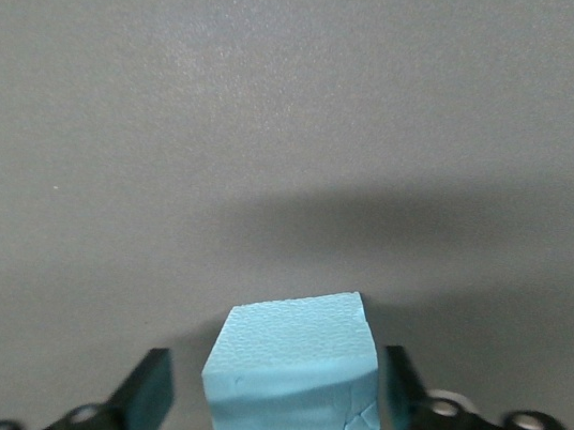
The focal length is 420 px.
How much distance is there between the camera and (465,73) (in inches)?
6.57

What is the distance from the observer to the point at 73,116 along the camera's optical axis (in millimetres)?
183

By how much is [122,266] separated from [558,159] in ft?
0.643

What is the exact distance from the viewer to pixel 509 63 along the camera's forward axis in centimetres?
16.5

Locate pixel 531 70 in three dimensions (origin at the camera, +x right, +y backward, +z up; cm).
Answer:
(10.0, -16.5, 5.9)

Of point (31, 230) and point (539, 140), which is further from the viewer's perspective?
point (31, 230)

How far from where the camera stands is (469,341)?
18.4 centimetres

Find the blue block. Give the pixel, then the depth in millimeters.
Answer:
[292,379], 129 millimeters

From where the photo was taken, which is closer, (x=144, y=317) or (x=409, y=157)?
(x=409, y=157)

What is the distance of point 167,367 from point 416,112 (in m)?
0.139

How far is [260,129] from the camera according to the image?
0.581 feet

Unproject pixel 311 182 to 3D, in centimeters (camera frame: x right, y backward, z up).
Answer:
(1.0, -17.9, 1.4)

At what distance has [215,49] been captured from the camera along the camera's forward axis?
0.570 ft

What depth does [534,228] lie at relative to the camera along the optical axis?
0.174m

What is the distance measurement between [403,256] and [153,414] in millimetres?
115

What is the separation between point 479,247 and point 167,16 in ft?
0.538

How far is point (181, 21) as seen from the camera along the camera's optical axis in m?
0.173
